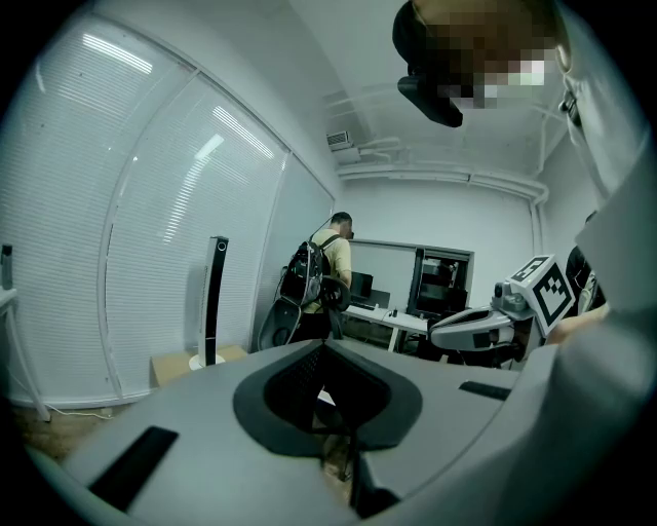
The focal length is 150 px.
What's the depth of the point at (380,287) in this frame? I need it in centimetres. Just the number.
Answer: 233.1
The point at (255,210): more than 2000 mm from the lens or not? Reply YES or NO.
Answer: NO.
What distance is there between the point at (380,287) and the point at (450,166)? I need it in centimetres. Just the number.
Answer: 208.5
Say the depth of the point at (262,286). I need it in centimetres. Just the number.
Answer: 143.2
